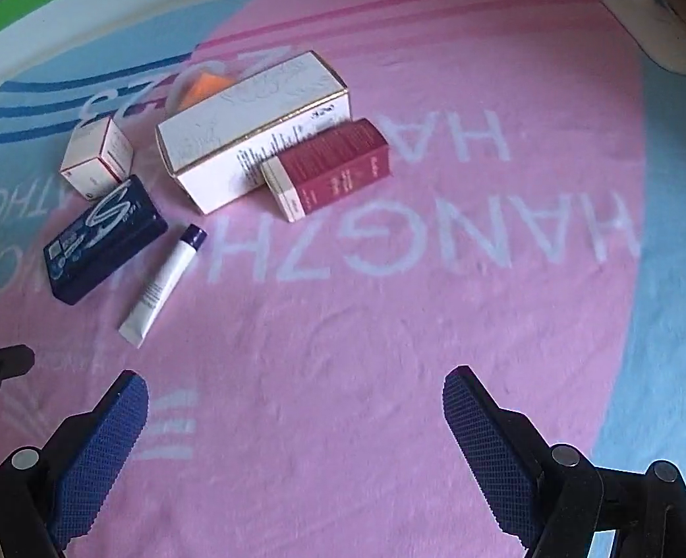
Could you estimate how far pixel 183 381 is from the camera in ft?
0.67

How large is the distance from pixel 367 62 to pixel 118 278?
248 mm

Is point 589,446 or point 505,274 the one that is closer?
point 589,446

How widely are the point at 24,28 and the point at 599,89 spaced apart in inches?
29.52

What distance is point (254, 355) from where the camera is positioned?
0.677 feet

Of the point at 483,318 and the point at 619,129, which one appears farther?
the point at 619,129

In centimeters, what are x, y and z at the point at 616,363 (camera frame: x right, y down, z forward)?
(14.9, 4.6, 17.9)

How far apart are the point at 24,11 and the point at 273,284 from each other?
0.60 meters

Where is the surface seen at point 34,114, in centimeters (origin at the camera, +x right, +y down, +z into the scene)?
(-36.2, -19.7, 34.9)

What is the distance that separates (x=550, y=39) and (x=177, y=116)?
0.33 metres

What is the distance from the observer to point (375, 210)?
23.4cm

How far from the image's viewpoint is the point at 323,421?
18.9 cm

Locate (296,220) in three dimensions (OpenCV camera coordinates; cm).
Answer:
(-2.7, -3.5, 23.7)

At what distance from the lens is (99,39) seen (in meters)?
0.40

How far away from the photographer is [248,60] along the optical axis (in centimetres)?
31.3

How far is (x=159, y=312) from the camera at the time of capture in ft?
0.73

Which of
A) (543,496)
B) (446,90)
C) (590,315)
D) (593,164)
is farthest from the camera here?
(446,90)

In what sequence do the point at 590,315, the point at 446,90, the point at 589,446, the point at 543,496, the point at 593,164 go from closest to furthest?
the point at 543,496 → the point at 589,446 → the point at 590,315 → the point at 593,164 → the point at 446,90

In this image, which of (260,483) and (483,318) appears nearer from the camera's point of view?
(260,483)

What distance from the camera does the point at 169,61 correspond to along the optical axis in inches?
13.17

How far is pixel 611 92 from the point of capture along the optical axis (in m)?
0.26

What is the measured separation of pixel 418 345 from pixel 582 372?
0.300 feet

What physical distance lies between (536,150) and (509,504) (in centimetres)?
23.1
